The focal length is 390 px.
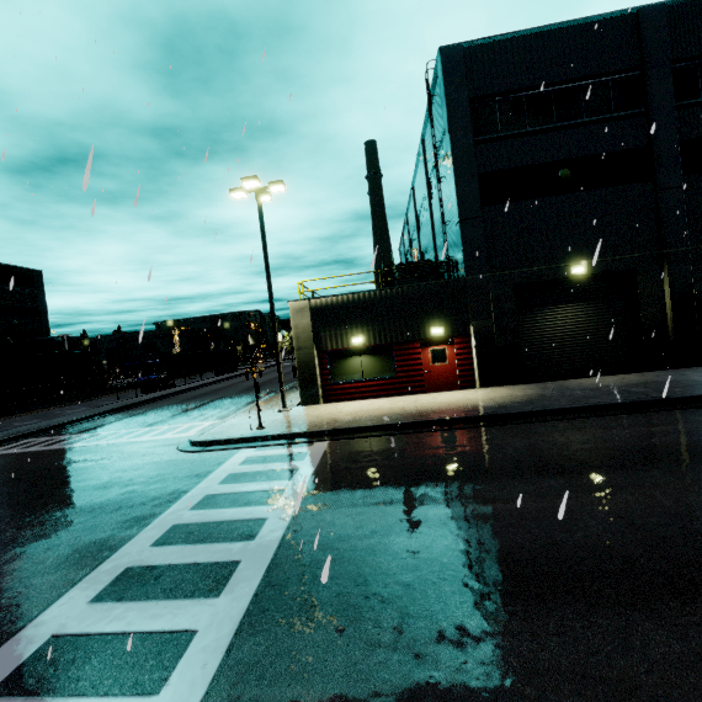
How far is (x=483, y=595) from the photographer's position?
4.66m

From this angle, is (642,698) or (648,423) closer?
(642,698)

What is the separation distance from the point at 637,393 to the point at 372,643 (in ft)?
42.3

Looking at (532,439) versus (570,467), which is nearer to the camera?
(570,467)

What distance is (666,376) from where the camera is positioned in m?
15.6

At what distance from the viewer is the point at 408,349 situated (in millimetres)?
17986

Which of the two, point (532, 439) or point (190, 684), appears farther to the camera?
point (532, 439)

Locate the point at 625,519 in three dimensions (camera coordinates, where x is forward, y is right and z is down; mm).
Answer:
(6040, 4042, 2499)

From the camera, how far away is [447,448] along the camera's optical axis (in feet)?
33.9

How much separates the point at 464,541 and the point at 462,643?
1.95 metres

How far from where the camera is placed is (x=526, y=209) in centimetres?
1737

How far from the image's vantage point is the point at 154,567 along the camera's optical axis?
5.98m

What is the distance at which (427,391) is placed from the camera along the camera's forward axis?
18118 millimetres

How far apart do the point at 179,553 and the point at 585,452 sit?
850 centimetres

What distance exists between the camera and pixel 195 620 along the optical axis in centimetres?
469

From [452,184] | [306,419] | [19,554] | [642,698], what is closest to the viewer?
[642,698]

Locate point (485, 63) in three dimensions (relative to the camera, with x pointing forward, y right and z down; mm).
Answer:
(17261, 5804, -12450)

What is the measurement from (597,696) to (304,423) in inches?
459

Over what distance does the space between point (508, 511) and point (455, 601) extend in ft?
8.08

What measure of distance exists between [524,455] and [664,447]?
283 cm

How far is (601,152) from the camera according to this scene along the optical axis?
17060mm

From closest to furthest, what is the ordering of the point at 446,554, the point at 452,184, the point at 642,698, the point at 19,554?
1. the point at 642,698
2. the point at 446,554
3. the point at 19,554
4. the point at 452,184

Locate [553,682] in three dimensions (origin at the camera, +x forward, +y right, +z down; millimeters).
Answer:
(3483, 1728, 2853)
